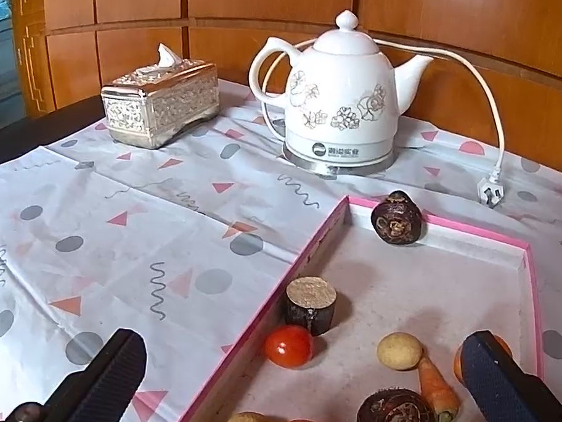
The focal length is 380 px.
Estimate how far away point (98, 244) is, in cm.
33.4
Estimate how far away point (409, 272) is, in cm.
31.3
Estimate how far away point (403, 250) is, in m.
0.337
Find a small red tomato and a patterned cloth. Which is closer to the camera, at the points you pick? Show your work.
Small red tomato: pixel (290, 345), depth ~ 22.1 cm
Patterned cloth: pixel (88, 236), depth ~ 34.2 cm
Compare the depths: 22.1 < 34.2
Closer to the camera: small red tomato
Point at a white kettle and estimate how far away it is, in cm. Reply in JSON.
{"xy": [344, 97], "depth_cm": 41.3}
